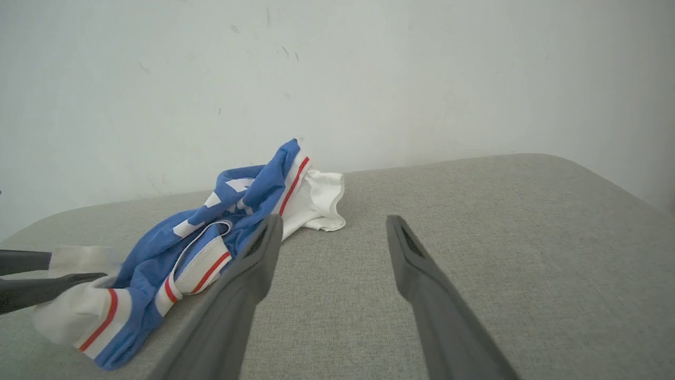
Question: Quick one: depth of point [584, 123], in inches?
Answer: 20.6 inches.

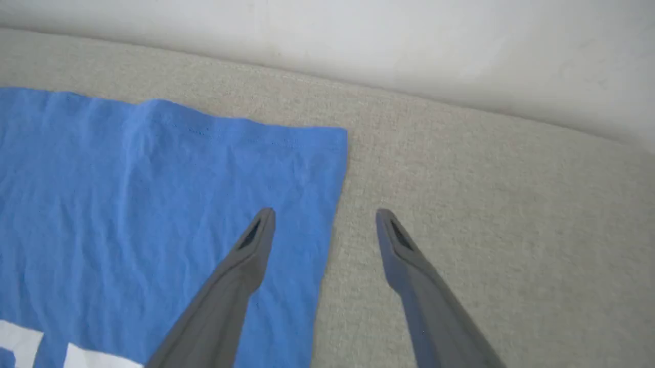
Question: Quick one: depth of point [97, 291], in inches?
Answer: 6.7 inches.

